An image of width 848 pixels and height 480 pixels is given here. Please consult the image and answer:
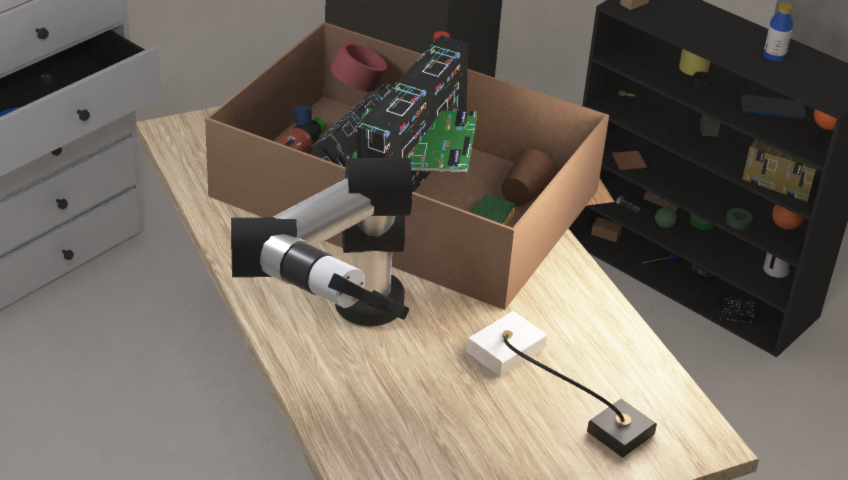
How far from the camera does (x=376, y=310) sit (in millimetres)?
2470

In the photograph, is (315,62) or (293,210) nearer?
(293,210)

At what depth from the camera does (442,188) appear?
110.19 inches

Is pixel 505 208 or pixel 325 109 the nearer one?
pixel 505 208

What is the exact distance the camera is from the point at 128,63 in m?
3.603

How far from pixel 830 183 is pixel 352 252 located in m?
1.586

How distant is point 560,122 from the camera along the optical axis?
109.22 inches

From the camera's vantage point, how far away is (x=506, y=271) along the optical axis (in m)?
2.492

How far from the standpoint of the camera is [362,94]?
9.740 ft

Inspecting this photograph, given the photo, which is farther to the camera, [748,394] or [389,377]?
[748,394]

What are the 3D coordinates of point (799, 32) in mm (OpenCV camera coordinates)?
(1089, -602, 4378)

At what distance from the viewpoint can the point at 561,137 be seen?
2.791 meters

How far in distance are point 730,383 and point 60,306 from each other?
1.718 m

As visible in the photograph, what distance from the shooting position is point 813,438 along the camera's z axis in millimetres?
3655

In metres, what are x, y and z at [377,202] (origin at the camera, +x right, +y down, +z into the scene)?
(-0.070, -0.056, 2.270)

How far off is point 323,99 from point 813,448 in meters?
1.511

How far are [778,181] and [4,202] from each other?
74.18 inches
